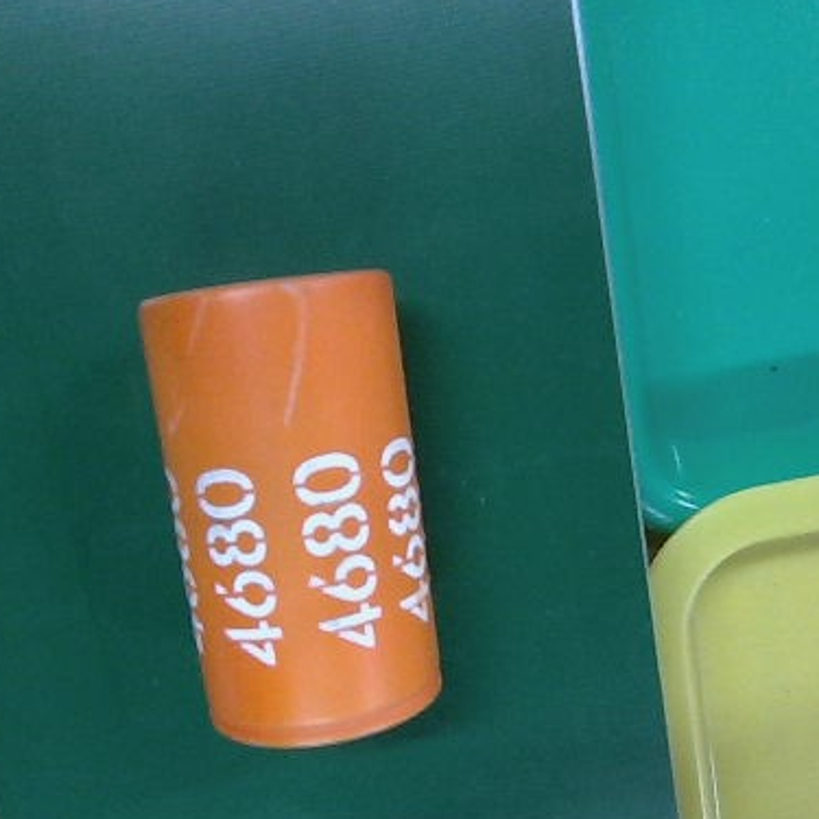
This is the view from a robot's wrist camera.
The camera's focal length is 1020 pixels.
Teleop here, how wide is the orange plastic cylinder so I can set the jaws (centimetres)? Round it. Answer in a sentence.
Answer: The estimated width of the orange plastic cylinder is 4 cm.
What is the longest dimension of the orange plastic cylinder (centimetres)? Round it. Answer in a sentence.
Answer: The estimate for the length of the orange plastic cylinder is 8 cm.
